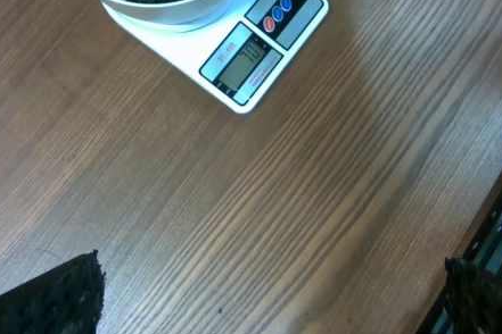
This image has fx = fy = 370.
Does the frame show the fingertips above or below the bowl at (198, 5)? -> The fingertips appear below the bowl at (198, 5) in the frame.
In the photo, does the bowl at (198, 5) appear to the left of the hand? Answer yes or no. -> yes
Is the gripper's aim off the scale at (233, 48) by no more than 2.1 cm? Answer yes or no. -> no
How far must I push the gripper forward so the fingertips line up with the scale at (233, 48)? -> That'd be 29.1 cm.
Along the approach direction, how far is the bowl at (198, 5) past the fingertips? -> Around 24.0 cm to go.
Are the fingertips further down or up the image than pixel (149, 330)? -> In the image, the fingertips appear further up.
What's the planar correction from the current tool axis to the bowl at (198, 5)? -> It's 6.6 cm left and 4.5 cm up.
